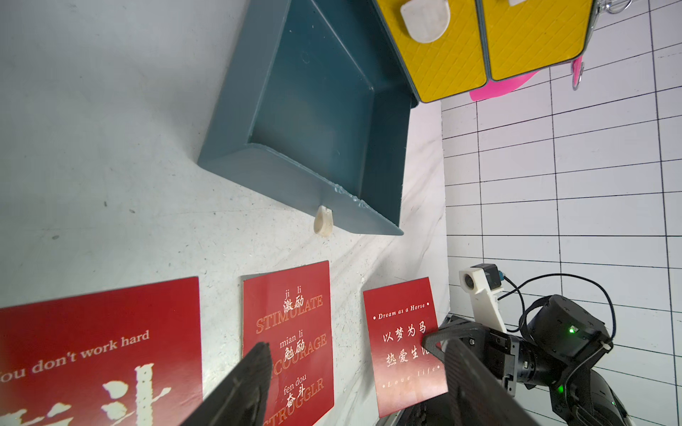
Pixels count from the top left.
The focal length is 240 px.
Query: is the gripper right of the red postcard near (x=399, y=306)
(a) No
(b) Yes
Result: a
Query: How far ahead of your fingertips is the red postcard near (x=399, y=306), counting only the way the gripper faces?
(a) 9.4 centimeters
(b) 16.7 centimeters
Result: b
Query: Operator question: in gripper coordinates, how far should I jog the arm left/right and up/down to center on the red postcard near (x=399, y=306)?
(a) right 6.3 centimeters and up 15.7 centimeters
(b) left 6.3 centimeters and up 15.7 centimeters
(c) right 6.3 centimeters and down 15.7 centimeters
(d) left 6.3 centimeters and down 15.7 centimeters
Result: c
